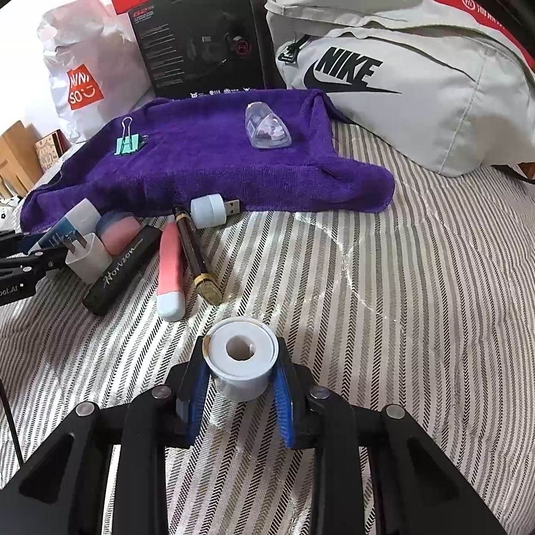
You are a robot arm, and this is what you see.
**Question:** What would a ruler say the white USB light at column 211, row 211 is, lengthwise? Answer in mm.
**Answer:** About 37 millimetres

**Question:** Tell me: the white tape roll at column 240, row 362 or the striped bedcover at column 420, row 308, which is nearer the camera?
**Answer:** The white tape roll

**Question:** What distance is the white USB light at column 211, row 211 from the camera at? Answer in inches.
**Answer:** About 6.7 inches

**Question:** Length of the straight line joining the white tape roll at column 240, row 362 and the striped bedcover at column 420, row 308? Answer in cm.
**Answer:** About 11.4 centimetres

